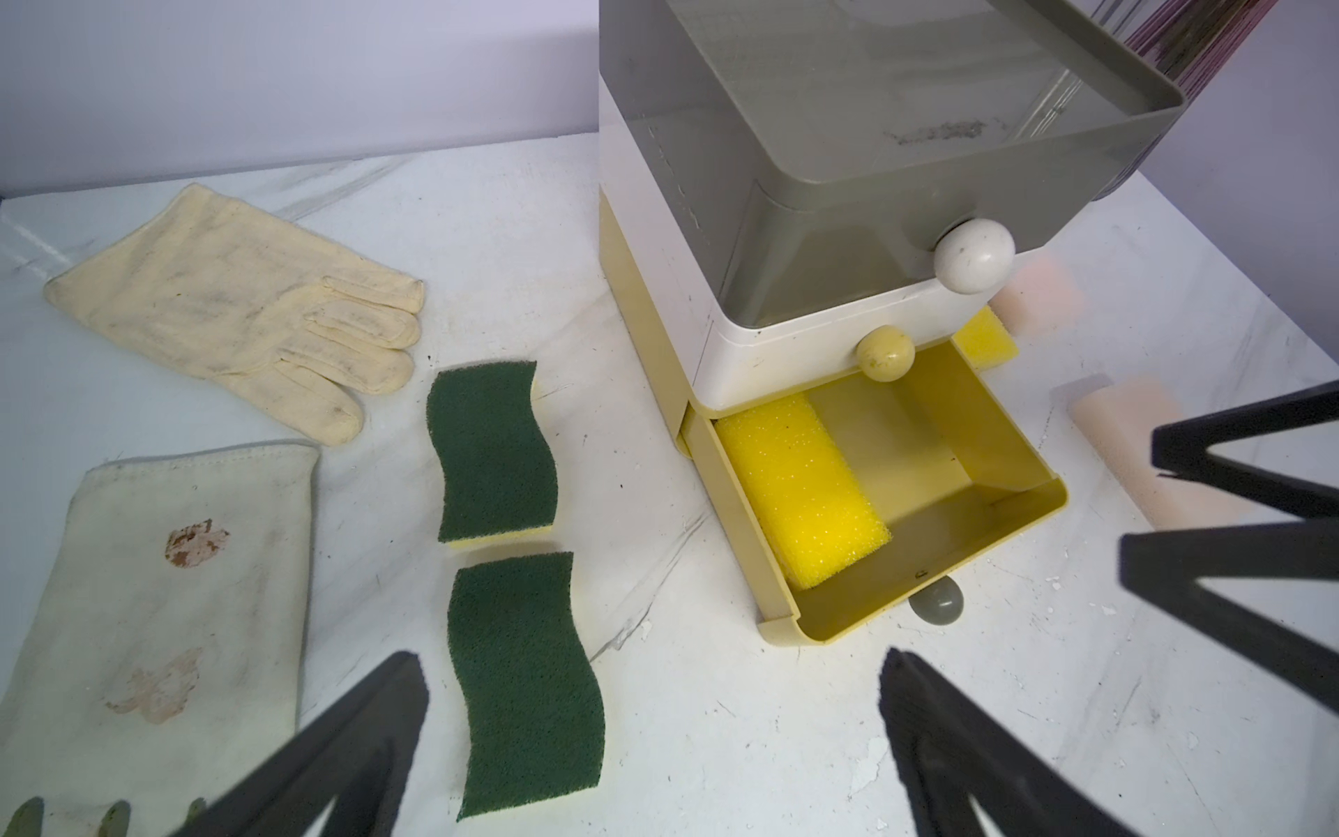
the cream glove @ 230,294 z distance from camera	35 cm
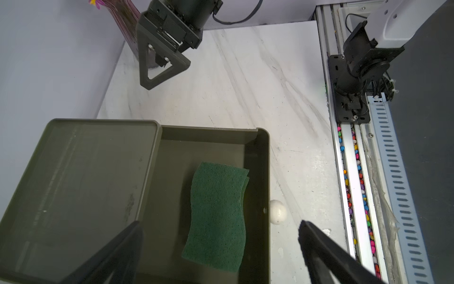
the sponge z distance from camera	19 cm
